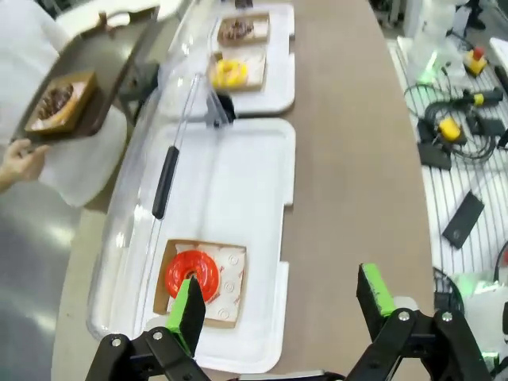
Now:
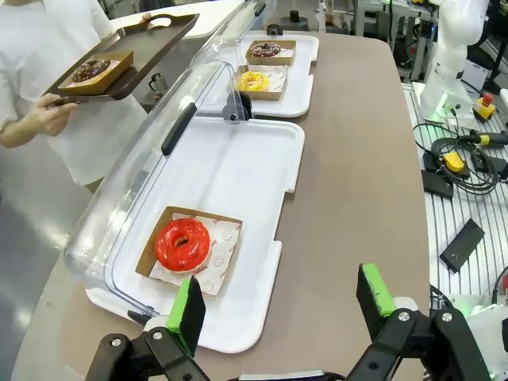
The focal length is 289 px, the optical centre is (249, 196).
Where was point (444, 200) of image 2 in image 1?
[442, 171]
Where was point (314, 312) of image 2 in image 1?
[327, 322]
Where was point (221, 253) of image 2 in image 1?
[230, 279]
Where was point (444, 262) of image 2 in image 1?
[446, 239]
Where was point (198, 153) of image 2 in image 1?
[186, 169]
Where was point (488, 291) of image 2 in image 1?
[490, 267]
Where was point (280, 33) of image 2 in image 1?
[250, 4]
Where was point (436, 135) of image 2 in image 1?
[429, 98]
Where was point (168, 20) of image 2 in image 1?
[127, 17]
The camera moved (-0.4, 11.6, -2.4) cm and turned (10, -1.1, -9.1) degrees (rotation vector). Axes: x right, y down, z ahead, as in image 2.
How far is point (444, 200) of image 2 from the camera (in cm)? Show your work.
In image 1: (442, 171)
Lens distortion: too large to triangulate
Estimated depth ≈ 64.9 cm
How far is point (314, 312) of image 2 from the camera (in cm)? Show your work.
In image 1: (327, 322)
Lens distortion: too large to triangulate
Estimated depth ≈ 40.2 cm
